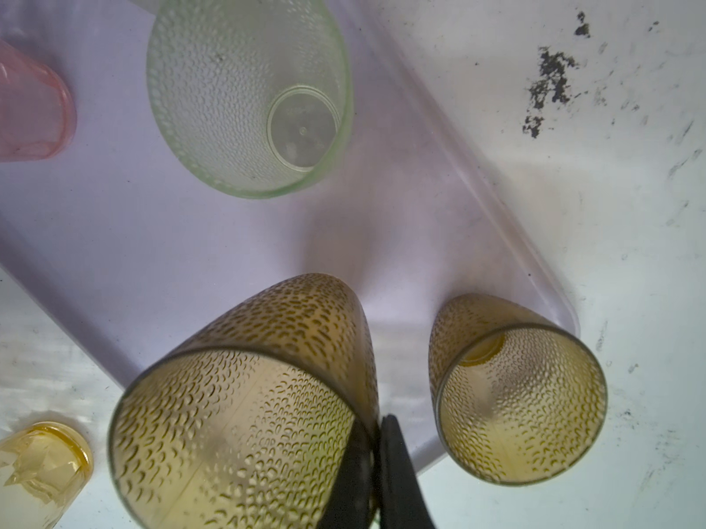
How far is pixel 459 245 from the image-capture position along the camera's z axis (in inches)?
7.38

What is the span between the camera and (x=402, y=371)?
209 millimetres

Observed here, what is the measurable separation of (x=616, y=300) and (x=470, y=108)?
6.13 inches

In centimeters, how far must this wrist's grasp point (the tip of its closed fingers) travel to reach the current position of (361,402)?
2.0

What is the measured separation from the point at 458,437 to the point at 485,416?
0.03 metres

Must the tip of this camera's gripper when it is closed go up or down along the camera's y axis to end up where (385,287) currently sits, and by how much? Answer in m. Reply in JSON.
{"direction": "up", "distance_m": 0.035}

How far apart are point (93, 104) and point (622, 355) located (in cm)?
37.6

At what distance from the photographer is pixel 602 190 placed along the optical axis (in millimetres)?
176

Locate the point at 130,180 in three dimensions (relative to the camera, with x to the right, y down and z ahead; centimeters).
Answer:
(-13.8, -5.0, 19.7)

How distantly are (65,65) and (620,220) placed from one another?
0.35 metres

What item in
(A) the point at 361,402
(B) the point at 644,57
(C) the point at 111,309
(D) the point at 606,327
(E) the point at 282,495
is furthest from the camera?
(C) the point at 111,309

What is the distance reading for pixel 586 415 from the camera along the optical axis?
0.420 ft

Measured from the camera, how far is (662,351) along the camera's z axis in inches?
7.59

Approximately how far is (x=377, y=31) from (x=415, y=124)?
0.05 metres

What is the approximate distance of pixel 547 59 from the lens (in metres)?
0.17

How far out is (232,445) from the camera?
0.12m

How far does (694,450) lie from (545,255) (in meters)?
0.19

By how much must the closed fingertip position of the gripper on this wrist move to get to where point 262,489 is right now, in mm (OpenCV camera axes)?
(-40, 29, 20)

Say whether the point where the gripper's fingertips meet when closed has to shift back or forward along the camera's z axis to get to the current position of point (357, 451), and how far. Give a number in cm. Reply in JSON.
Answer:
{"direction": "back", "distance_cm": 1.7}

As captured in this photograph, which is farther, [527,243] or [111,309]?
[111,309]

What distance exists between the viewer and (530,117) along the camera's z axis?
17.2 centimetres

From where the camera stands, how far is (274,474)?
0.395ft

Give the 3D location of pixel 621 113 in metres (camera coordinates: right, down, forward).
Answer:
(0.163, -0.086, 0.167)

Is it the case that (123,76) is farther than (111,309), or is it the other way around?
(111,309)

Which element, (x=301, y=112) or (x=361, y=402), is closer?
(x=361, y=402)

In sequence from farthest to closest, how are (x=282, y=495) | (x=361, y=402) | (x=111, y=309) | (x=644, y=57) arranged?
(x=111, y=309) > (x=644, y=57) > (x=282, y=495) > (x=361, y=402)

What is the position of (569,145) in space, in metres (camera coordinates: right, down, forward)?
(0.135, -0.069, 0.173)
